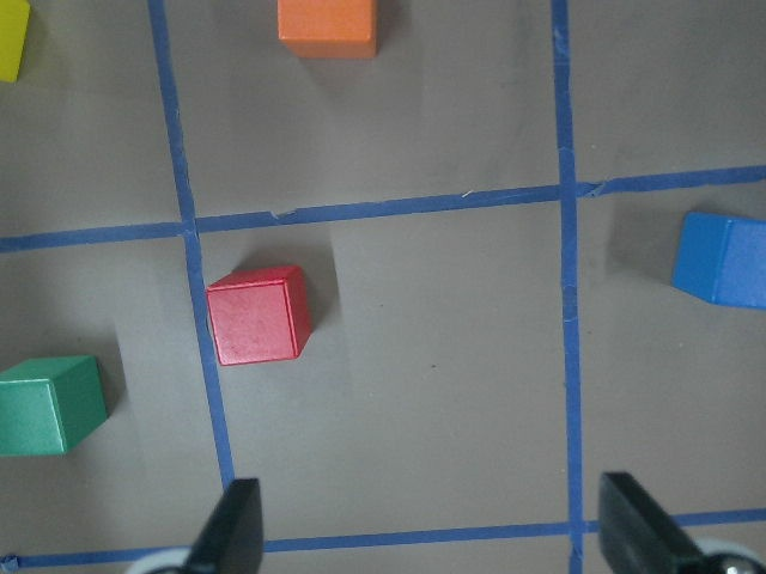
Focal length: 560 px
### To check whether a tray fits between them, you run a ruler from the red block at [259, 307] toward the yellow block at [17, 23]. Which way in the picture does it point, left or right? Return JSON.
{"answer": "left"}

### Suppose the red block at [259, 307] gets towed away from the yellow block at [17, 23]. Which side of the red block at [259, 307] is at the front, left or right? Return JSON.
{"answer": "right"}

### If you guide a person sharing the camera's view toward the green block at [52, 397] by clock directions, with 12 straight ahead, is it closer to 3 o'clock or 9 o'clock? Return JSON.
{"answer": "9 o'clock"}

